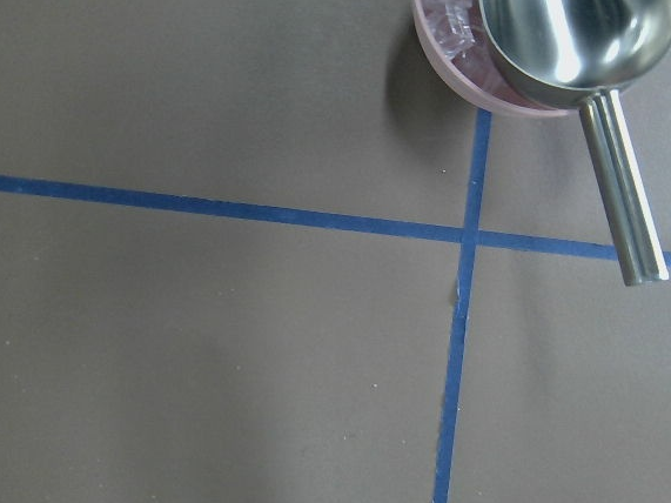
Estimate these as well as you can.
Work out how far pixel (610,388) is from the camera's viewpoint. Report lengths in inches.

14.3 inches.

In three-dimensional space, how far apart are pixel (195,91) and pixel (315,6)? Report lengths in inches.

Straight line: 3.7 inches.

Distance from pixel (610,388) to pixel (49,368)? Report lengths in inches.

About 14.5 inches, straight-line.

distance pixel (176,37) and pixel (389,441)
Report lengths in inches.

Just about 11.6 inches.

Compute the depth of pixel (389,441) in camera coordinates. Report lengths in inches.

I'd estimate 14.0 inches.

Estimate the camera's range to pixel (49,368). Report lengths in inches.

13.7 inches, roughly.

